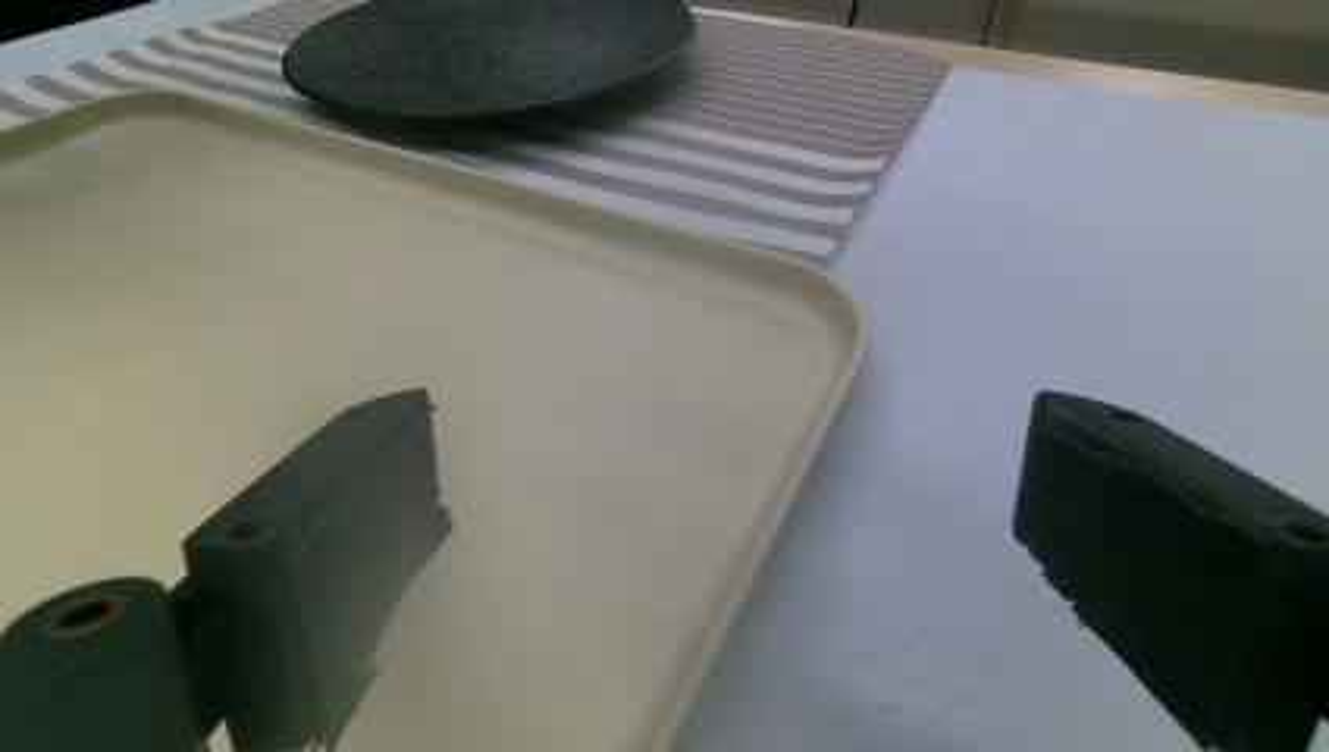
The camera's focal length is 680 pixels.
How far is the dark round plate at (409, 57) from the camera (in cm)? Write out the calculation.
Physical size ≈ 19.3 cm
Opposite edges: (283, 59), (675, 59)
Apparent size = 675 - 283 = 392 px
Depth = focal length × physical size / apparent size = 680 × 19.3 / 392 = 33.5 cm
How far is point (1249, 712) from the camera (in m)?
0.064
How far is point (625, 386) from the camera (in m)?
0.191
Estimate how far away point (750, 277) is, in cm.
21.5
